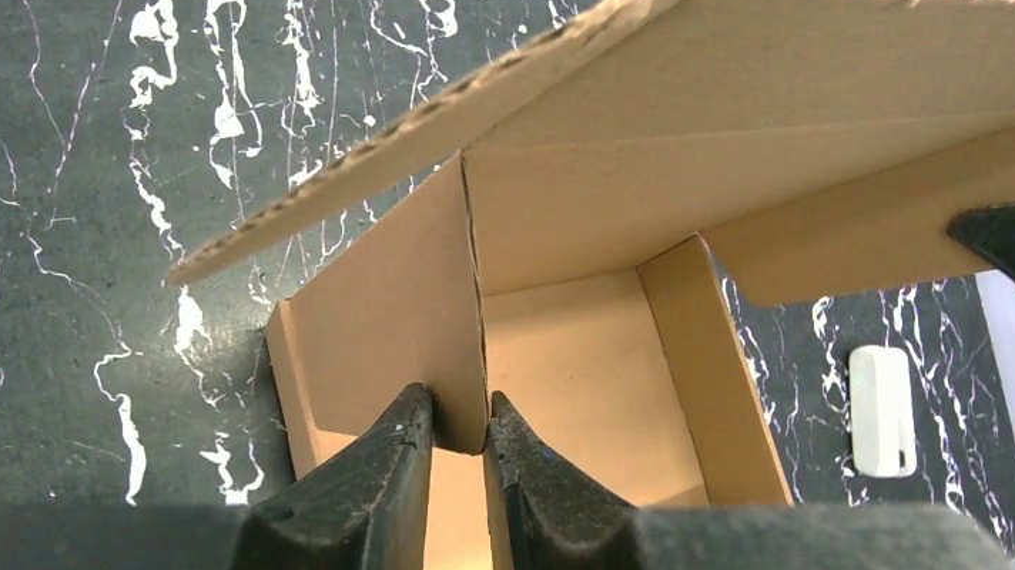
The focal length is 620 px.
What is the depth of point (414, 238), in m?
0.15
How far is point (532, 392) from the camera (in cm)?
36.5
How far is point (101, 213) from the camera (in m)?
0.30
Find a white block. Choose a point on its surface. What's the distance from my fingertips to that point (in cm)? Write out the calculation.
Where the fingertips would meet: pixel (455, 401), depth ≈ 14.9 cm
White block: pixel (880, 408), depth ≈ 48.9 cm
Forward = object depth - fingertip depth = 48.9 - 14.9 = 34.0 cm
Right of the fingertips ≈ 33.5 cm
Down from the fingertips ≈ 4.7 cm
Total distance = sqrt(forward^2 + right^2 + down^2) = sqrt(34.0^2 + 33.5^2 + 4.7^2) = 48.0 cm
